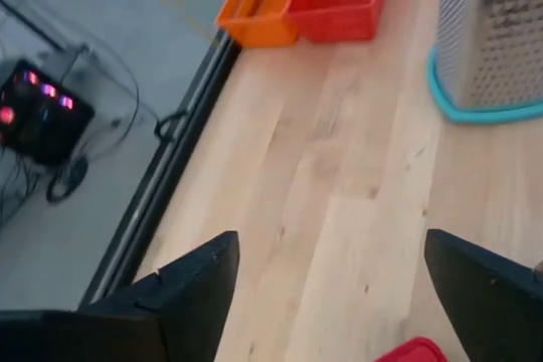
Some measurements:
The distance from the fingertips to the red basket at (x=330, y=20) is 353 millimetres.
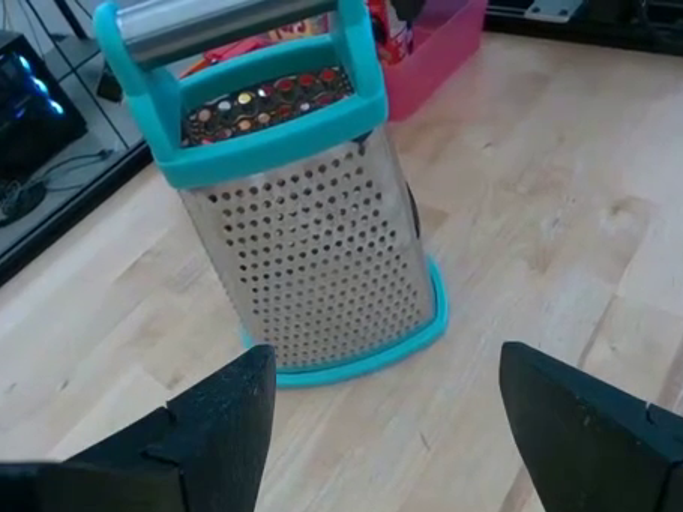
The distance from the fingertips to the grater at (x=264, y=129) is 140 millimetres.
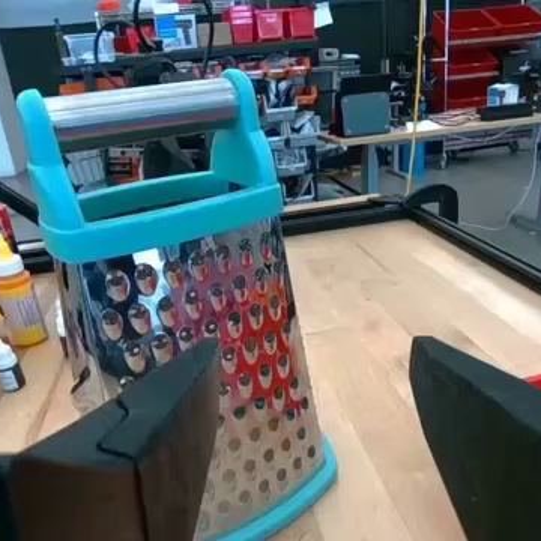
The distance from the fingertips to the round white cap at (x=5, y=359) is 403 millimetres.
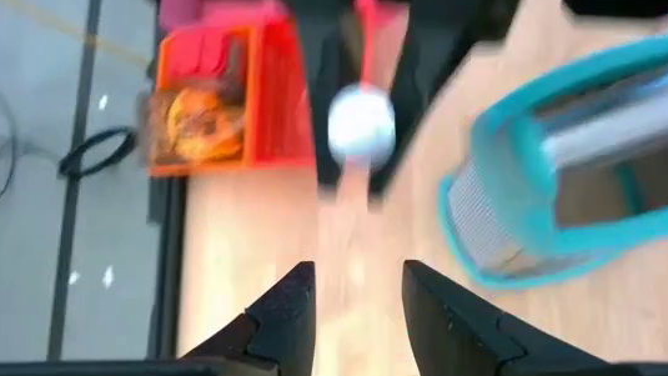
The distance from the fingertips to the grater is 100 millimetres.
